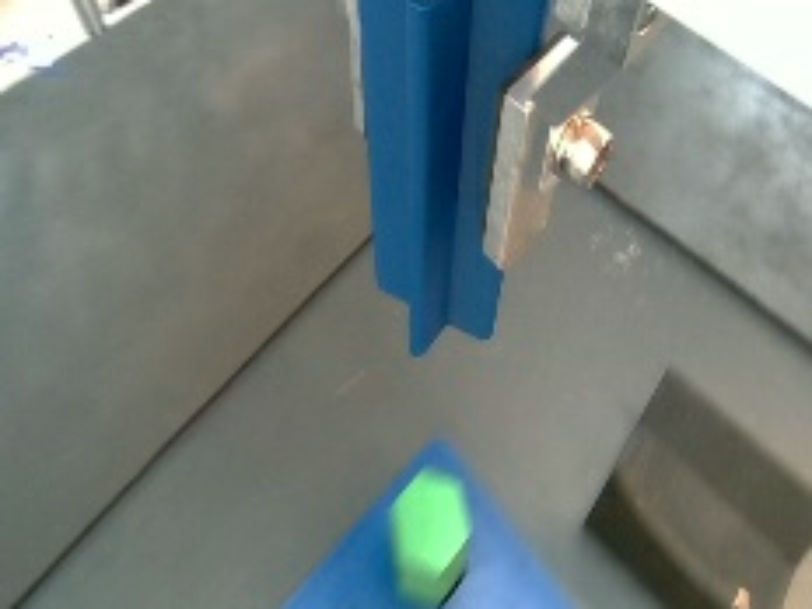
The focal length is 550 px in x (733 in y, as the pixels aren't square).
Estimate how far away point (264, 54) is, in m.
0.438
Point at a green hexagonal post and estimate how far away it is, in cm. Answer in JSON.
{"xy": [432, 523], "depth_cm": 28.4}
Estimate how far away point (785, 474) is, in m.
0.366
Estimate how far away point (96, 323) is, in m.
0.375
